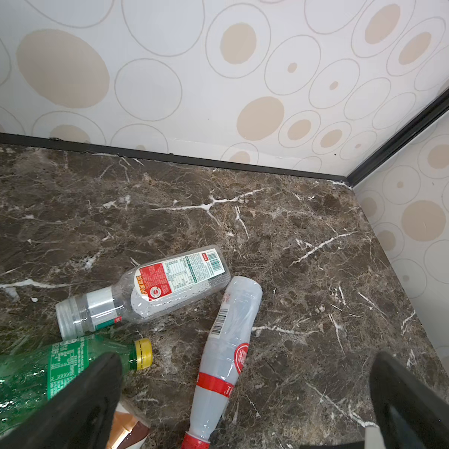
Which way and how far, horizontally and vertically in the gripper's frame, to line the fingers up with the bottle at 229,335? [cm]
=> 2.0 centimetres left and 18.3 centimetres down
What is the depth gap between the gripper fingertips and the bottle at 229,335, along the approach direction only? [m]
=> 0.170 metres
